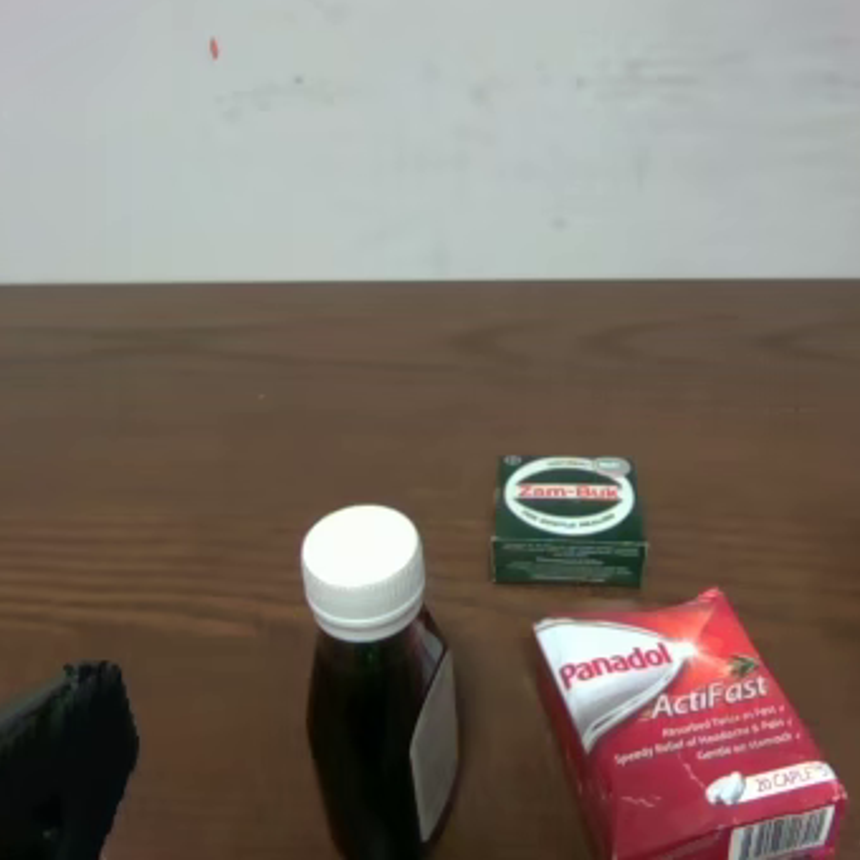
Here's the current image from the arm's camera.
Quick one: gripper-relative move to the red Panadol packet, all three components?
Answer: Right: 5.8 centimetres, down: 12.2 centimetres, forward: 8.8 centimetres.
